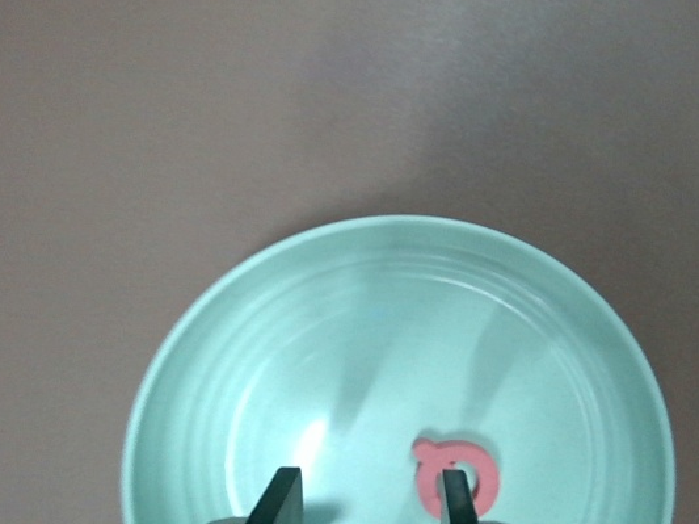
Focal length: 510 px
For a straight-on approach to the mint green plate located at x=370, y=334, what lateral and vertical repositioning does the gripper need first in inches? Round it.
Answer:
Left by 0in, up by 2in.
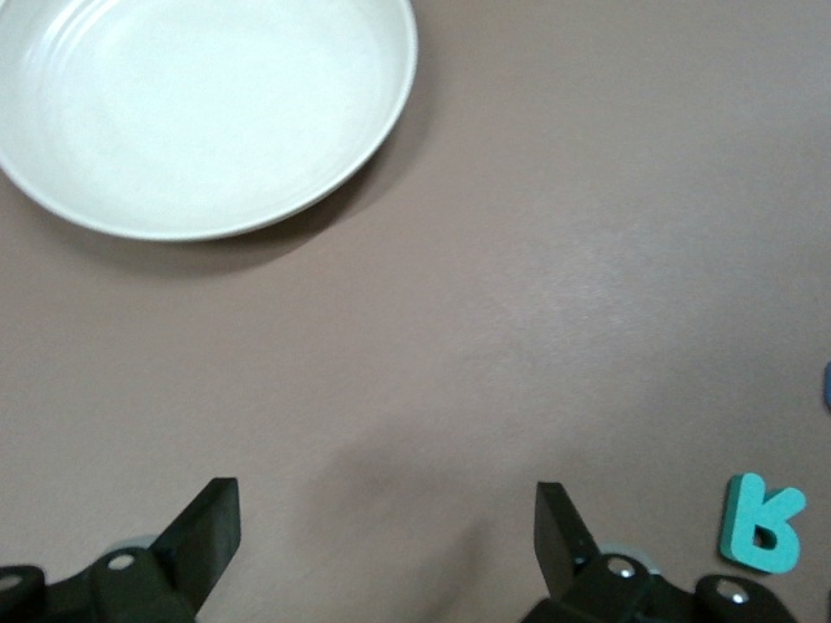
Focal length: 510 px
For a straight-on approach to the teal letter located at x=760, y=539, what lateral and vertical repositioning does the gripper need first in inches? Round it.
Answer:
Right by 6in, down by 1in.
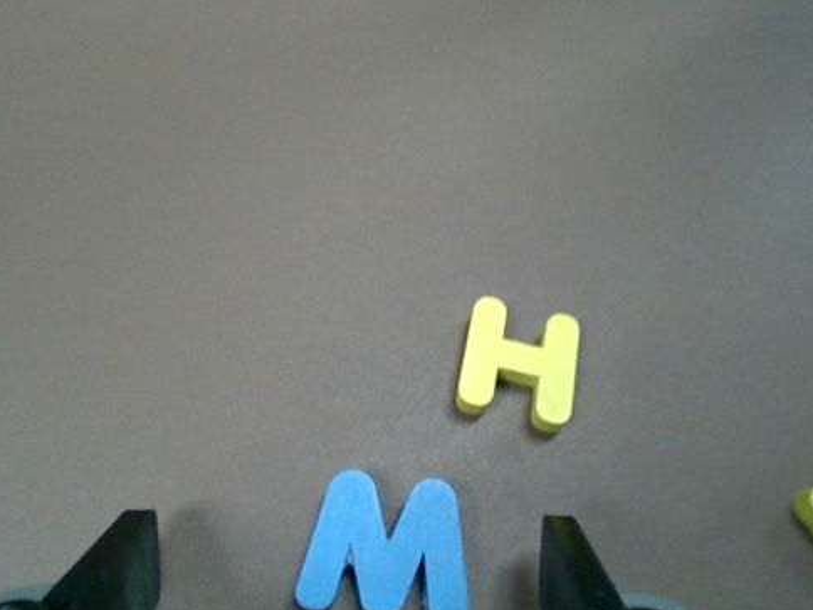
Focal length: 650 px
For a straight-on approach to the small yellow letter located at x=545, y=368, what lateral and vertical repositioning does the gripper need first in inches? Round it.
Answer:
Right by 2in, up by 2in.
